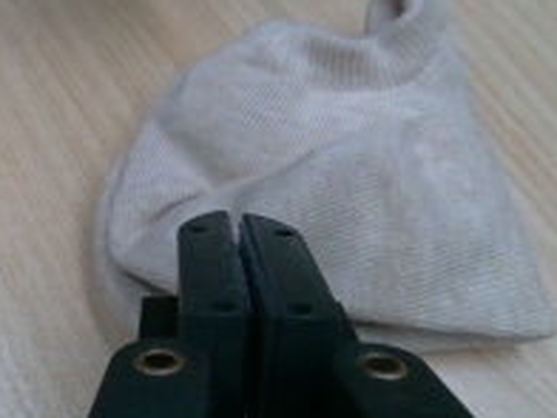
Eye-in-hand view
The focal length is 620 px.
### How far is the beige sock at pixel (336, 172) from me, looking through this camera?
Seen from the camera, the beige sock at pixel (336, 172) lies at a depth of 11.5 centimetres.

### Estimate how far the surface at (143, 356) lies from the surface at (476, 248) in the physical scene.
The surface at (476, 248) and the surface at (143, 356) sit about 7.0 centimetres from each other.

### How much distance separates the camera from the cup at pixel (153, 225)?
No cup in view, so I can't say.

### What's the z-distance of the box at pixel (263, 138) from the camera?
I can't see the box here.

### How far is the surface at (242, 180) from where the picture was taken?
Along the camera's viewing axis, the surface at (242, 180) is 12.4 centimetres out.

